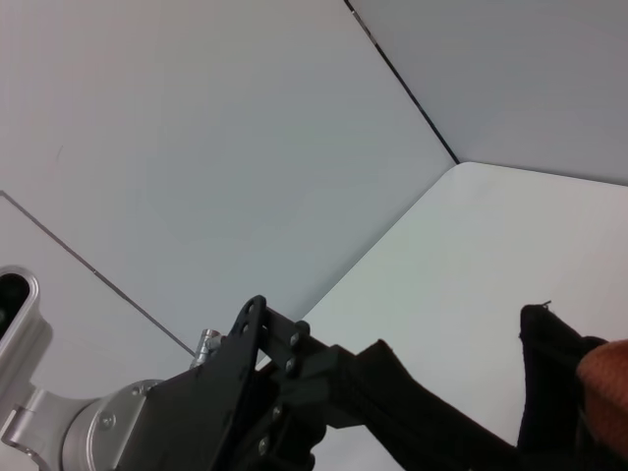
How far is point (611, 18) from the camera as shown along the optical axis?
403 millimetres

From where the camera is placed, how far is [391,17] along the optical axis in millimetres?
620

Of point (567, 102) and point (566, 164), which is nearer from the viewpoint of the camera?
point (567, 102)

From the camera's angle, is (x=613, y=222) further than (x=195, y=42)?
No

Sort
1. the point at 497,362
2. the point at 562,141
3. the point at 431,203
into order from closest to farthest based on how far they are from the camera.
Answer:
the point at 497,362 → the point at 562,141 → the point at 431,203

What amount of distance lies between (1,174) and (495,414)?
0.499 metres

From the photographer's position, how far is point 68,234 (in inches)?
24.52

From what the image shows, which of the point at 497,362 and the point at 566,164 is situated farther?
the point at 566,164

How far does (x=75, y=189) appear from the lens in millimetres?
614

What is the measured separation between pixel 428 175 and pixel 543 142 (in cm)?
19.4

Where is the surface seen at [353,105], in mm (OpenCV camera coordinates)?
(46, -153, 700)

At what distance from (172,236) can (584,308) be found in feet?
1.381

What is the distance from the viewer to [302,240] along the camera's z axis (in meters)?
0.720

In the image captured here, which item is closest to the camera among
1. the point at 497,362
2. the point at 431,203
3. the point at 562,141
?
the point at 497,362

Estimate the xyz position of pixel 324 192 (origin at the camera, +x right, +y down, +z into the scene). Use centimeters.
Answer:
(1.3, -5.2, 71.5)

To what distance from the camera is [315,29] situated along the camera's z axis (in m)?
0.662

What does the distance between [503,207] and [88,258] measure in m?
0.439

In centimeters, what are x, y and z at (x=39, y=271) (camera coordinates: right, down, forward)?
(-28.2, 3.8, 62.2)

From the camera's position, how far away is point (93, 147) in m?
0.610

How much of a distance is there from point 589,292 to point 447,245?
187 millimetres

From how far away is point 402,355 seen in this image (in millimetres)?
558

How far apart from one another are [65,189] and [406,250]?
37.1cm

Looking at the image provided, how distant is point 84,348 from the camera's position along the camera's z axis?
65.8 cm
